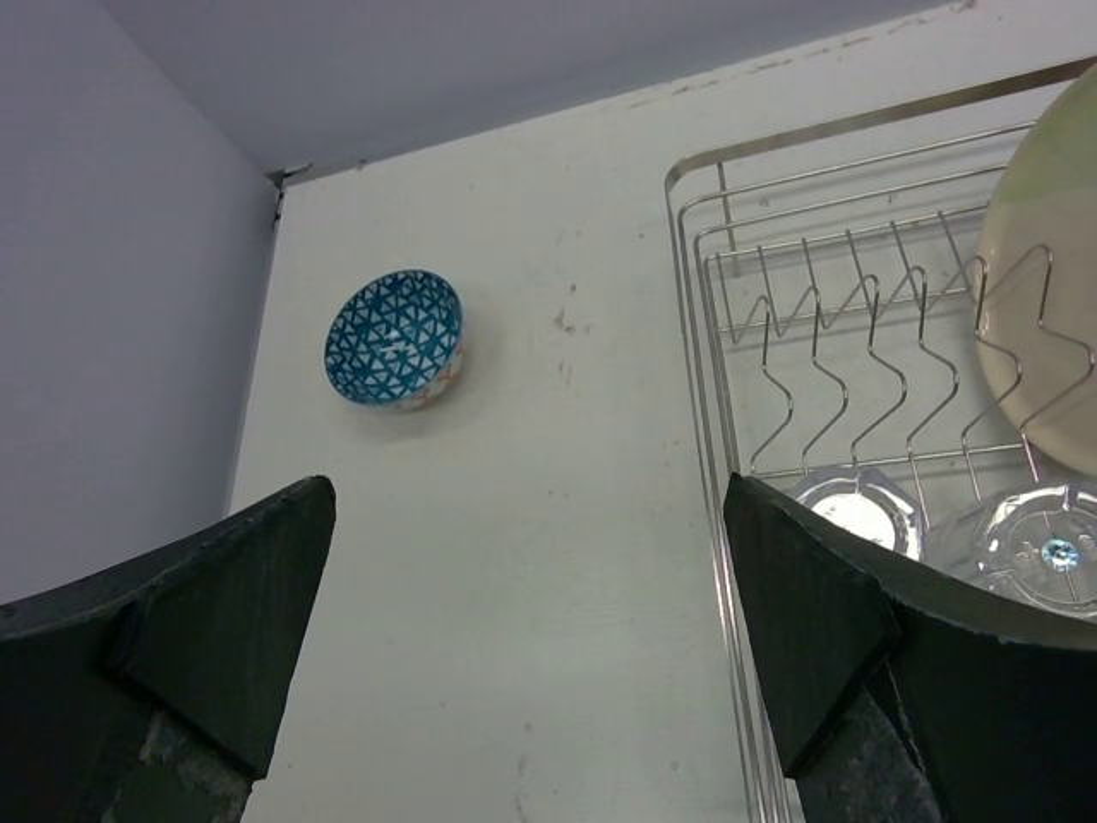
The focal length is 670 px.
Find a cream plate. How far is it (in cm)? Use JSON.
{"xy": [1046, 196], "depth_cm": 36.9}
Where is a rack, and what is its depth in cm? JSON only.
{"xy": [832, 282], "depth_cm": 47.4}
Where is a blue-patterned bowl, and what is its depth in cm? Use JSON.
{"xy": [395, 352], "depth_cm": 55.4}
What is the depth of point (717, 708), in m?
0.393
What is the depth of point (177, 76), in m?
0.616
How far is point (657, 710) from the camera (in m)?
0.402
